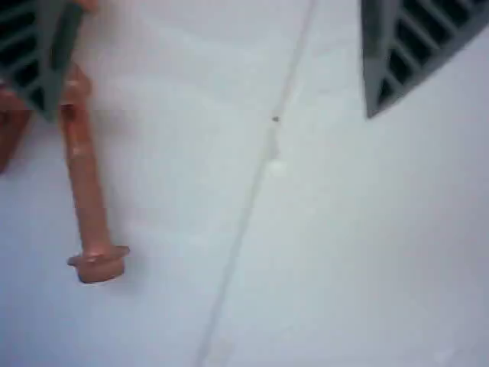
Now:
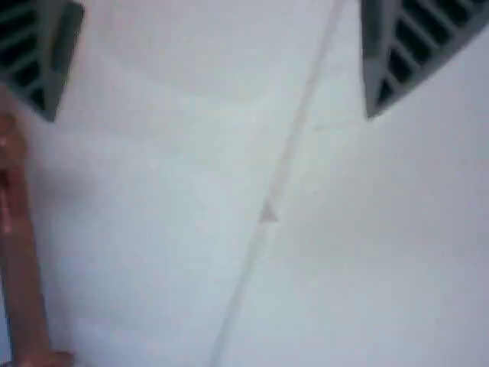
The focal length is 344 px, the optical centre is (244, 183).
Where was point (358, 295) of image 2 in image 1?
[335, 312]
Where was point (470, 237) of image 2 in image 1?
[428, 269]
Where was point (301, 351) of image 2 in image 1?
[286, 355]
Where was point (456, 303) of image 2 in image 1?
[414, 323]
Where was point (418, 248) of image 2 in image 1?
[385, 276]
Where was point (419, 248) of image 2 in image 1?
[386, 276]
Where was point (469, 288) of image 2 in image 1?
[426, 312]
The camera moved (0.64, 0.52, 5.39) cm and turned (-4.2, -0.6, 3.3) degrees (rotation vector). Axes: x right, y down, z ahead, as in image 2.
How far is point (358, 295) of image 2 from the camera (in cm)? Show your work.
Same point in image 1: (335, 312)
Lens distortion: small
Without the rotation = (335, 312) rotated by (4.2, 0.6, -3.3) degrees = (343, 279)
Shift in y = 279 - 295 = -16 px
Pixels from centre = 279 - 183 = 96 px
Depth = (focal length * move down - pixels from centre * move ahead) / shift = (344 * 0.52 - 96 * 5.39) / (-16) = (178.88 - 517.44) / (-16) = -338.56 / (-16) = 21.2 cm
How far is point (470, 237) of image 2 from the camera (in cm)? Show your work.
Same point in image 1: (428, 269)
Lens distortion: small
Without the rotation = (428, 269) rotated by (4.2, 0.6, -3.3) degrees = (434, 232)
Shift in x = 434 - 470 = -36 px
Pixels from centre = 434 - 244 = 190 px
Depth = (focal length * move right - pixels from centre * move ahead) / shift = (344 * 0.64 - 190 * 5.39) / (-36) = (220.16 - 1024.1) / (-36) = -803.94 / (-36) = 22.3 cm
